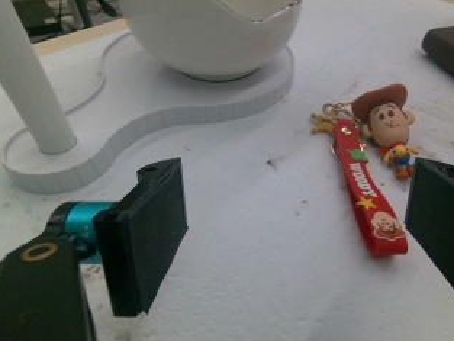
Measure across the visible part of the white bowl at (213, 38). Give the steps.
True size ≈ 10.3 cm
Opposite edges: (139, 40), (286, 40)
Size in pixels = 286 − 139 = 147 px
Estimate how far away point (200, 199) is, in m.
0.18
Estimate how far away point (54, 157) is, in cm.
18.0
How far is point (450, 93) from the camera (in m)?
0.29
